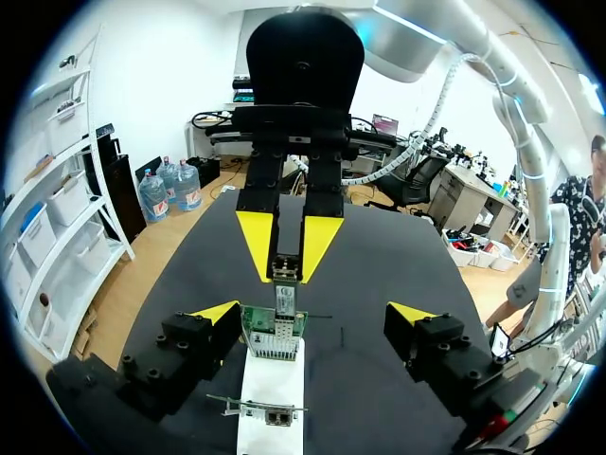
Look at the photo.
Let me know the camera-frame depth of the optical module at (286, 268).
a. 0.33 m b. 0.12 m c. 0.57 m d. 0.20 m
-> b
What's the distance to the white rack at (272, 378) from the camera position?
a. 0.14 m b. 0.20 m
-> b
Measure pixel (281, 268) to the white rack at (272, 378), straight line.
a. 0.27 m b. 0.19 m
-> b
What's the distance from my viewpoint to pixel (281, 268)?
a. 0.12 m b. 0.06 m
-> a
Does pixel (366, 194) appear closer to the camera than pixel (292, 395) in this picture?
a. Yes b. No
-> b
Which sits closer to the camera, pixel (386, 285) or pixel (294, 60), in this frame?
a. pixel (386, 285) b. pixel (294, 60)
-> b
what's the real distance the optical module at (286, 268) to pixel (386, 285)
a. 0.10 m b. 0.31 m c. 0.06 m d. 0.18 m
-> b
